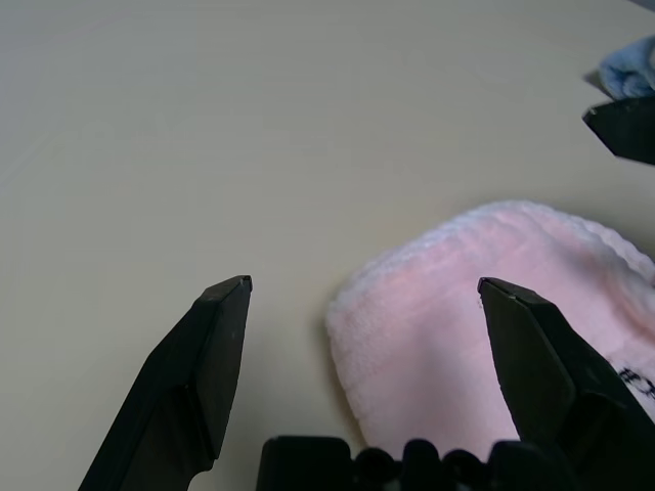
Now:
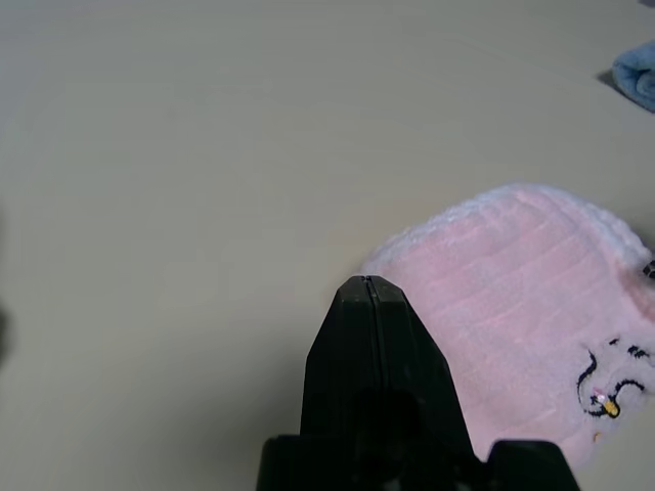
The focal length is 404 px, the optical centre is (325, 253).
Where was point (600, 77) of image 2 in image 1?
[587, 77]
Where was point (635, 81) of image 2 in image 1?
[621, 83]
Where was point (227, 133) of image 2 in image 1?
[202, 147]
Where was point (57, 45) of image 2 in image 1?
[24, 54]
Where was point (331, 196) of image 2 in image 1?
[309, 213]
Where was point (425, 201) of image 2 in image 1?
[407, 215]
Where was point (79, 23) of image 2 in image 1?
[48, 29]
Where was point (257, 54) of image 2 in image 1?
[235, 61]
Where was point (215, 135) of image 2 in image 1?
[190, 149]
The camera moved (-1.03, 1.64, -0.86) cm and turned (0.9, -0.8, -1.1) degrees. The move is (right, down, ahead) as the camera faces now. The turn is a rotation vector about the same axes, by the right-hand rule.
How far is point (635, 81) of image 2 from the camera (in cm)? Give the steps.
Match in image 1: (621, 83)
Lens distortion: too large to triangulate
Depth ≈ 39.9 cm
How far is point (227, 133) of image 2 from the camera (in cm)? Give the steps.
Match in image 1: (202, 147)
Lens distortion: small
Without the rotation = (202, 147) rotated by (-0.9, 0.8, 1.1) degrees = (211, 152)
Disparity in y = 152 - 133 = 19 px
Pixels from centre = 152 - 253 = -101 px
Depth = (focal length * move down - pixels from centre * move ahead) / disparity = (404 * 1.64 - (-101) * (-0.86)) / 19 = (662.56 - 86.86) / 19 = 575.7 / 19 = 30.3 cm
